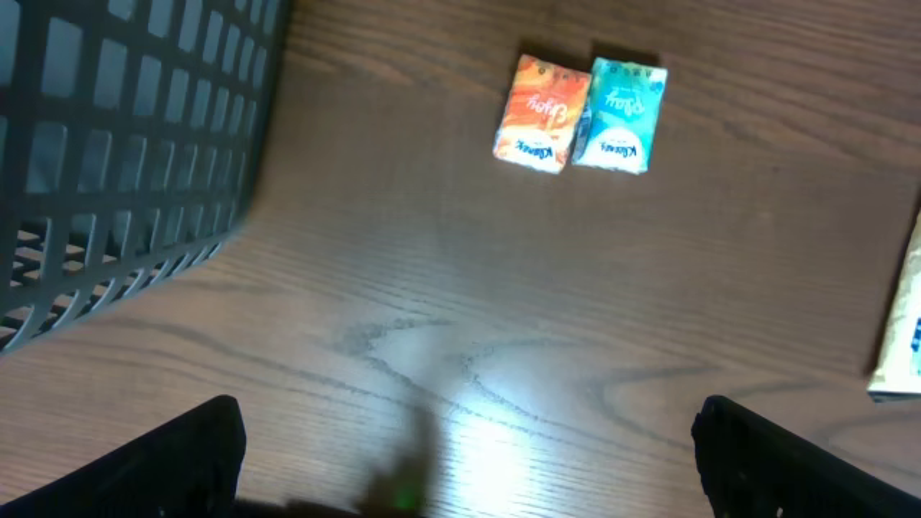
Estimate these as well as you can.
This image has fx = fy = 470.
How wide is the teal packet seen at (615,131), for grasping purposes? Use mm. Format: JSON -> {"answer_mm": 50}
